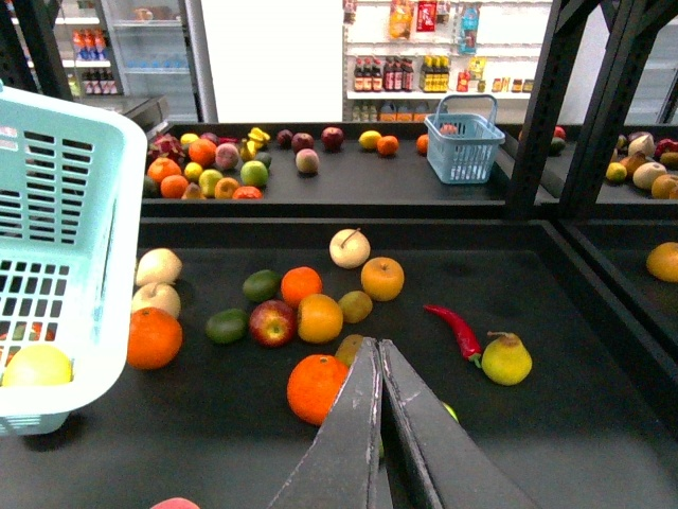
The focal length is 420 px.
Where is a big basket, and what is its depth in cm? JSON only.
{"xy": [64, 212], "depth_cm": 49.2}
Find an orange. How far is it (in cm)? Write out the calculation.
Position in the image: (319, 387)
Opposite edges: (298, 416), (328, 355)
Span in the image = sqrt((328 - 298)^2 + (416 - 355)^2) = 68 px
Physical span ≈ 9.4 cm
Distance = focal length * physical span / span in the image = 420 * 9.4 / 68 = 58.1 cm
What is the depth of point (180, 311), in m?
0.826
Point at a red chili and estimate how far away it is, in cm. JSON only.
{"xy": [461, 331], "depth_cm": 75.2}
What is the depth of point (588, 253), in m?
0.900
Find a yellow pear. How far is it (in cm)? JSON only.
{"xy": [507, 360], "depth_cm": 65.6}
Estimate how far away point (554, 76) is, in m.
0.892
